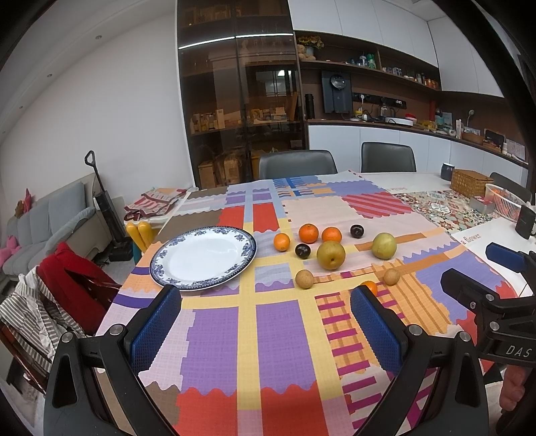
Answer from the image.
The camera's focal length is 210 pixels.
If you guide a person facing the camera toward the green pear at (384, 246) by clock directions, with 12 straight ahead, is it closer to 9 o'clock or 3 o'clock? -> 9 o'clock
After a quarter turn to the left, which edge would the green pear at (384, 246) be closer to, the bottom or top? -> top
